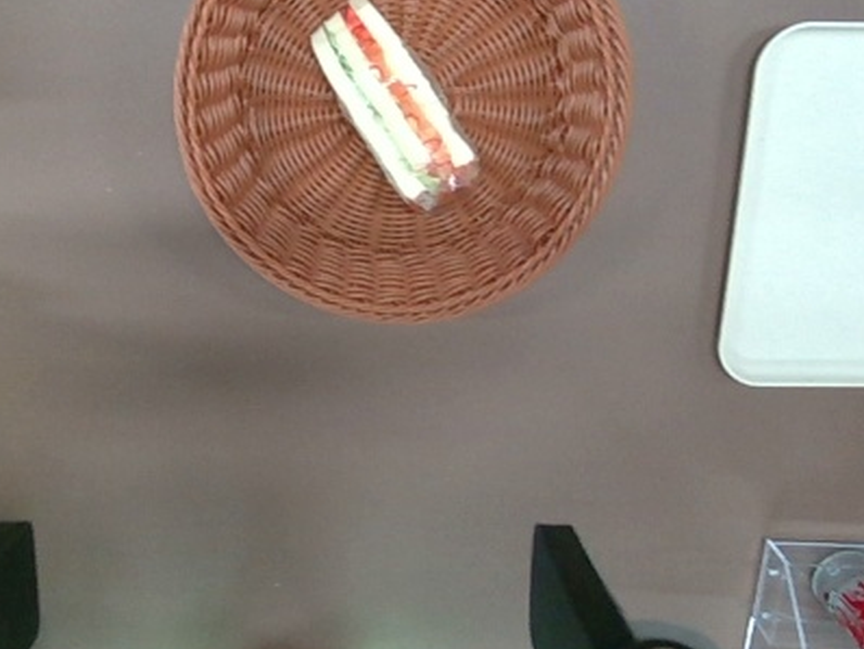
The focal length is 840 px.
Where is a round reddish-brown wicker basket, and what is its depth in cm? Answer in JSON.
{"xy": [239, 170], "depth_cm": 58.5}
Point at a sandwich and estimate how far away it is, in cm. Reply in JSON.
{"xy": [396, 105], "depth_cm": 49.7}
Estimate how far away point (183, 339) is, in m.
0.65
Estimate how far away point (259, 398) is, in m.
0.66
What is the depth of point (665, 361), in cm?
64.0
